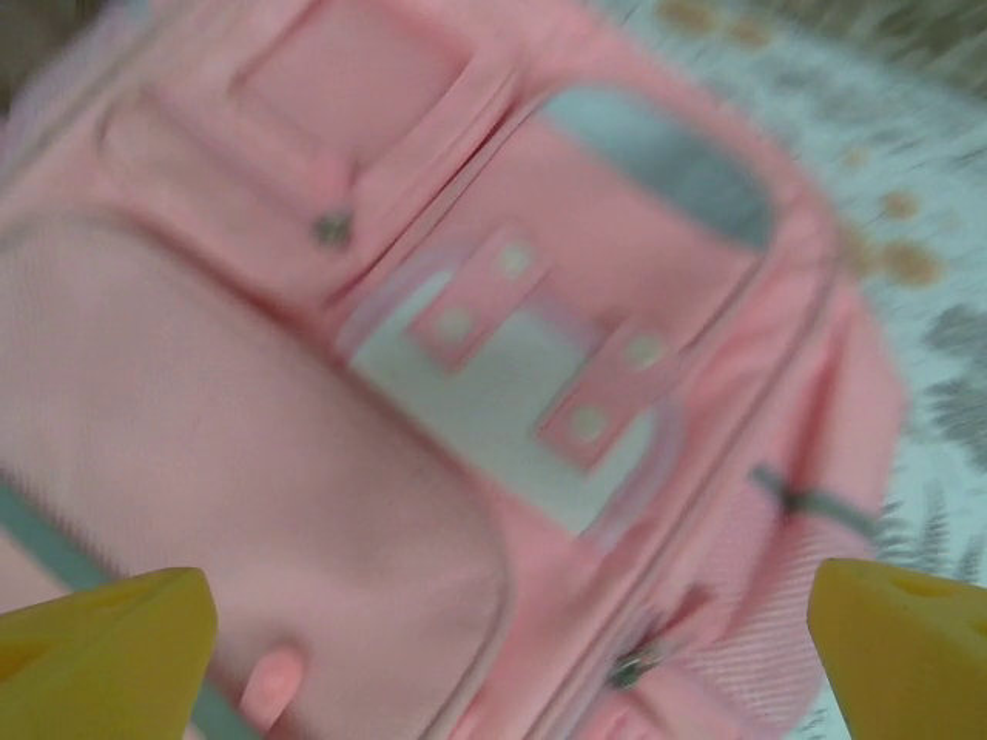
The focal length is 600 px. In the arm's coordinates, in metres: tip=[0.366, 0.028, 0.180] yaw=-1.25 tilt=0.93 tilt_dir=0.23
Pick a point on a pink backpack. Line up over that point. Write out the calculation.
Pink backpack: pixel (423, 322)
Going straight down, the gripper lands at: (471, 632)
Error right in the picture: about -0.019 m
Error up in the picture: about 0.101 m
Picture right, in the arm's axes = (cos(yaw), sin(yaw)) = (cos(-1.25), sin(-1.25)) = (0.315, -0.949)
Picture up, in the arm's axes = (-sin(yaw), cos(yaw)) = (0.949, 0.315)
Move = error right * picture right + error up * picture up = -0.019 * (0.315, -0.949) + 0.101 * (0.949, 0.315) = (0.090, 0.050) m
Goal = tip + move = (0.366, 0.028) + (0.090, 0.050) = (0.456, 0.078) m
Length of the move = sqrt(0.090^2 + 0.050^2) = 0.103 m
Lined up before moving (within 0.02 m)? 0.103 >= 0.02, so no
